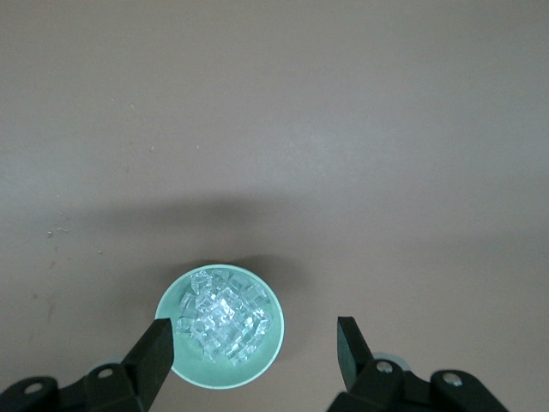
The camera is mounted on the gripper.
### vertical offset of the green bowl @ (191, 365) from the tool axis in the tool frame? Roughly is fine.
14 centimeters down

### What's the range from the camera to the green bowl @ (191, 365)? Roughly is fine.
36 centimeters

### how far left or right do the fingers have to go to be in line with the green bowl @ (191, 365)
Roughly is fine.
8 centimeters to the left

